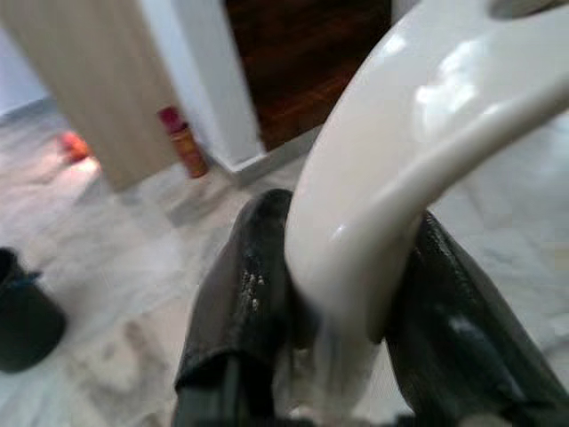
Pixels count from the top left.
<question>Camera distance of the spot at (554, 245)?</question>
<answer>~35.4 in</answer>
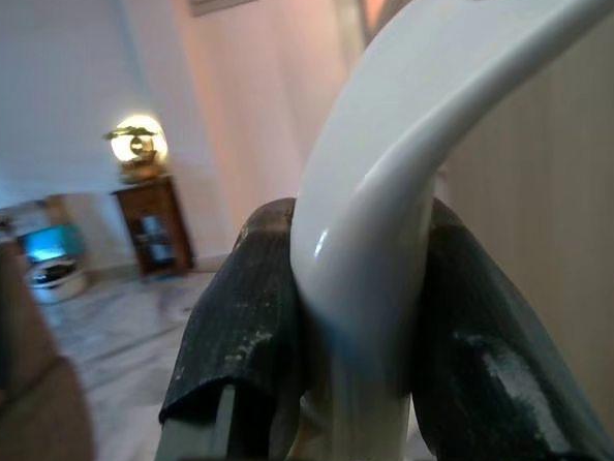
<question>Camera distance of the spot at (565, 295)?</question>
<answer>~35.8 in</answer>
